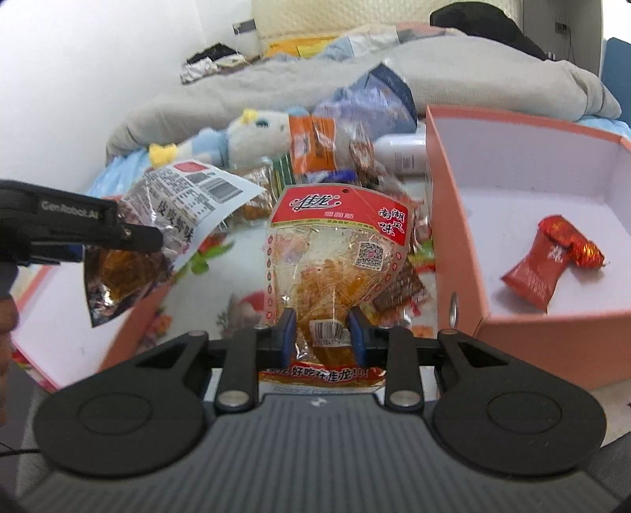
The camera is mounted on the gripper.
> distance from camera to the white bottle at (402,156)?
0.386 m
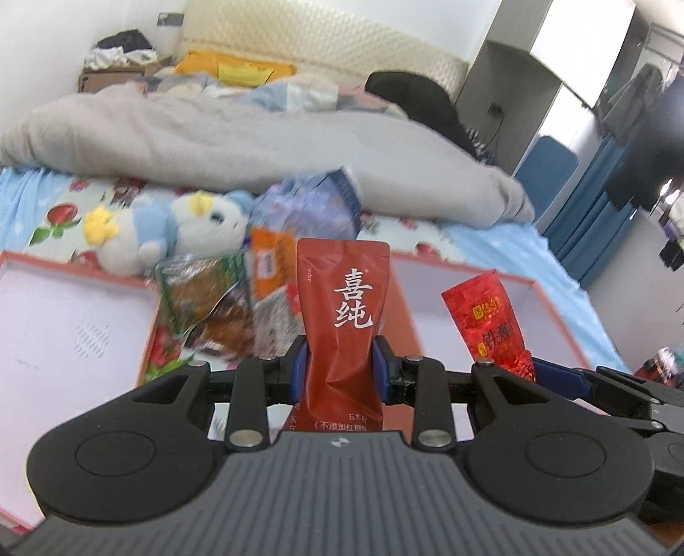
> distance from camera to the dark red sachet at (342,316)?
0.152 m
